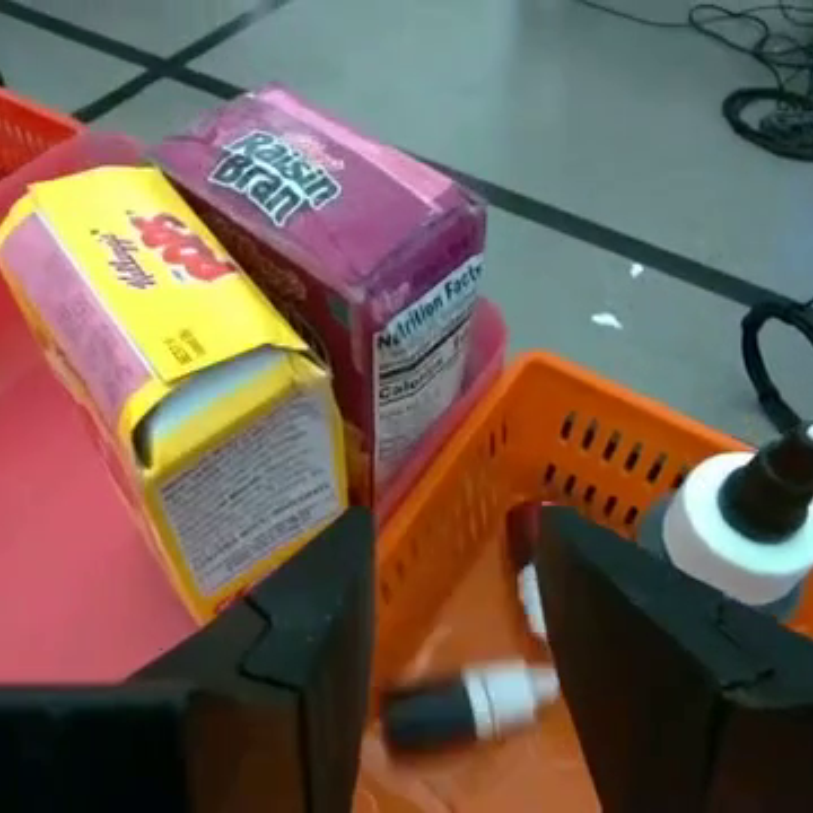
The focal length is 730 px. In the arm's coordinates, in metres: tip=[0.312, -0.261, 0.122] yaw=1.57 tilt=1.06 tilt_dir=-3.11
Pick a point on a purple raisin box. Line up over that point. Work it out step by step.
Purple raisin box: at (351, 229)
Going straight down, the gripper lands at: (444, 756)
Error right in the picture ≈ -0.017 m
Error up in the picture ≈ 0.068 m
Picture right, in the arm's axes = (cos(yaw), sin(yaw)) = (cos(1.57), sin(1.57)) = (0.001, 1.000)
Picture up, in the arm's axes = (-sin(yaw), cos(yaw)) = (-1.000, 0.001)
Move = error right · picture right + error up · picture up = -0.017 · (0.001, 1.000) + 0.068 · (-1.000, 0.001) = (-0.068, -0.017) m
New position = tip + move = (0.312, -0.261) + (-0.068, -0.017) = (0.244, -0.278) m
Distance to move = √((-0.068)² + (-0.017)²) = 0.070 m
Lined up to begin with (within 0.02 m)? 0.070 ≥ 0.02, so no
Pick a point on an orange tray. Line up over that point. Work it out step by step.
Orange tray: at (567, 441)
Going straight down, the gripper lands at: (444, 756)
Error right in the picture ≈ 0.042 m
Error up in the picture ≈ 0.084 m
Picture right, in the arm's axes = (cos(yaw), sin(yaw)) = (cos(1.57), sin(1.57)) = (0.001, 1.000)
Picture up, in the arm's axes = (-sin(yaw), cos(yaw)) = (-1.000, 0.001)
Move = error right · picture right + error up · picture up = 0.042 · (0.001, 1.000) + 0.084 · (-1.000, 0.001) = (-0.084, 0.042) m
New position = tip + move = (0.312, -0.261) + (-0.084, 0.042) = (0.228, -0.219) m
Distance to move = √((-0.084)² + 0.042²) = 0.094 m
Lined up to begin with (within 0.02 m)? 0.094 ≥ 0.02, so no
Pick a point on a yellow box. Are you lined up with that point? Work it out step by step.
Yellow box: at (181, 360)
Going straight down, the gripper lands at: (444, 756)
Error right in the picture ≈ -0.043 m
Error up in the picture ≈ 0.028 m
Picture right, in the arm's axes = (cos(yaw), sin(yaw)) = (cos(1.57), sin(1.57)) = (0.001, 1.000)
Picture up, in the arm's axes = (-sin(yaw), cos(yaw)) = (-1.000, 0.001)
Move = error right · picture right + error up · picture up = -0.043 · (0.001, 1.000) + 0.028 · (-1.000, 0.001) = (-0.028, -0.043) m
New position = tip + move = (0.312, -0.261) + (-0.028, -0.043) = (0.284, -0.304) m
Distance to move = √((-0.028)² + (-0.043)²) = 0.051 m
Lined up (within 0.02 m)? 0.051 ≥ 0.02, so no
